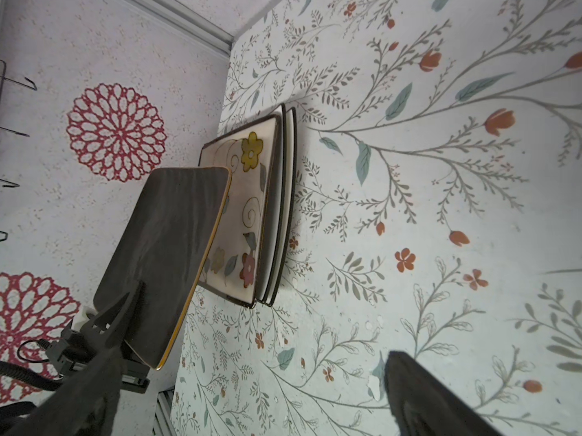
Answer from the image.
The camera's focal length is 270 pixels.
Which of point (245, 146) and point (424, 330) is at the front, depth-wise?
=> point (424, 330)
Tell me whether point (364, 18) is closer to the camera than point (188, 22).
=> yes
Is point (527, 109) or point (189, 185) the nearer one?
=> point (527, 109)
